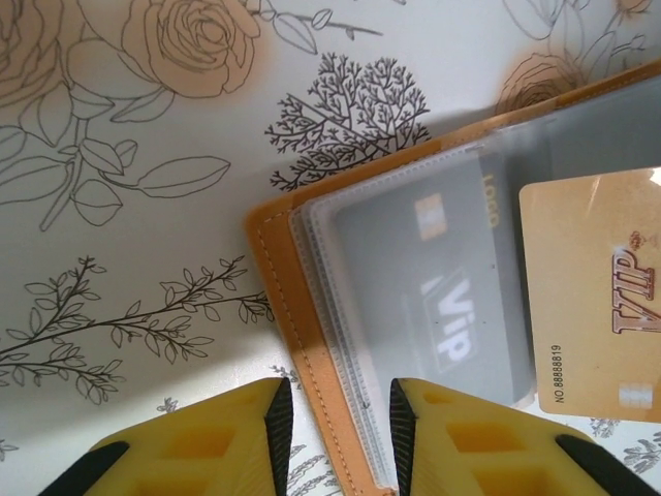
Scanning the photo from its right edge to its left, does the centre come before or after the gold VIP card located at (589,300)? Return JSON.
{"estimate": "after"}
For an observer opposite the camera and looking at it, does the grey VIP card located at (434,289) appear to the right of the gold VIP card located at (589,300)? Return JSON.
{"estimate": "yes"}
